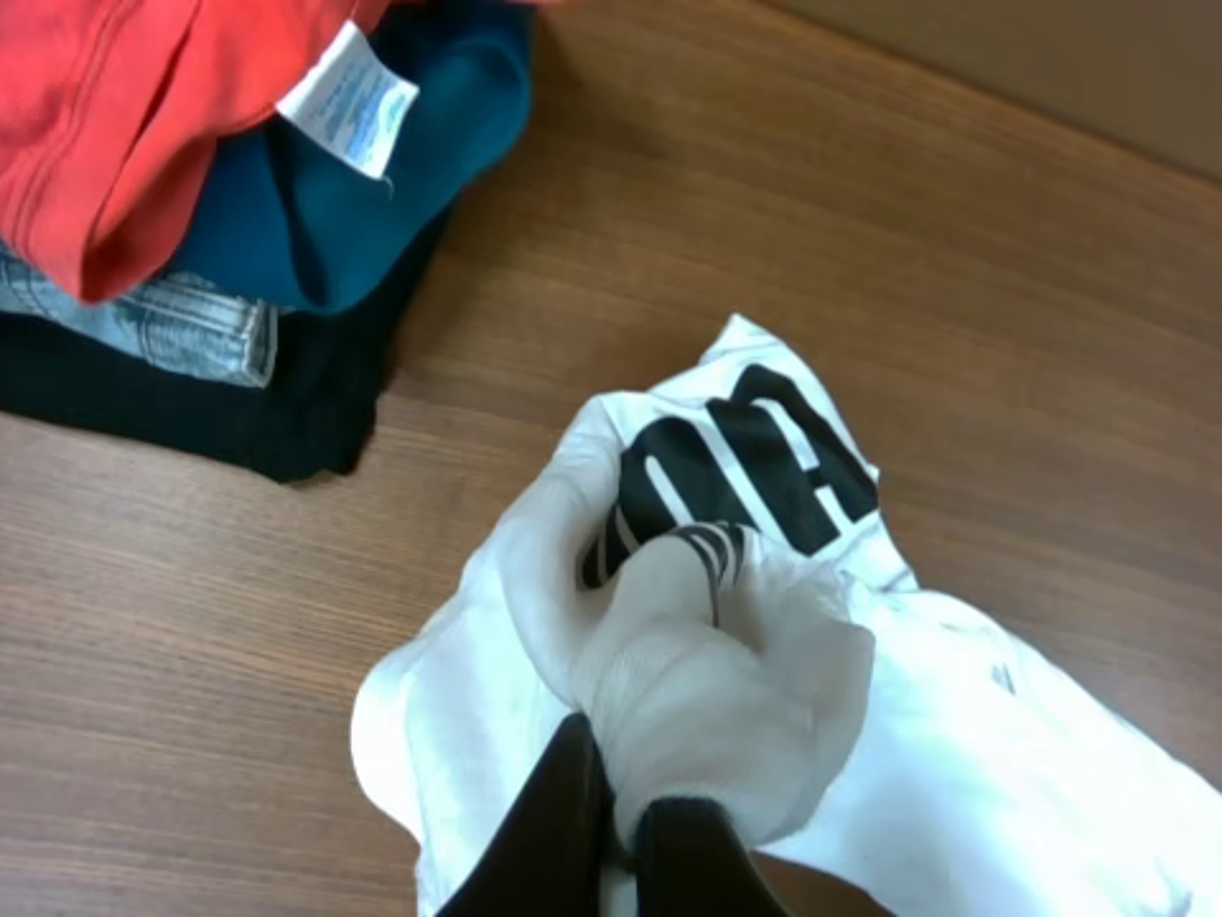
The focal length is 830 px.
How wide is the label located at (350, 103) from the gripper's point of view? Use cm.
Looks like 3.2 cm.
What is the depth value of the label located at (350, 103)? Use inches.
Its depth is about 10.1 in.
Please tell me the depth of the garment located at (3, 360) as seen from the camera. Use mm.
Close to 305 mm.
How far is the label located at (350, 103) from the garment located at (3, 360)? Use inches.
About 6.7 in, straight-line.
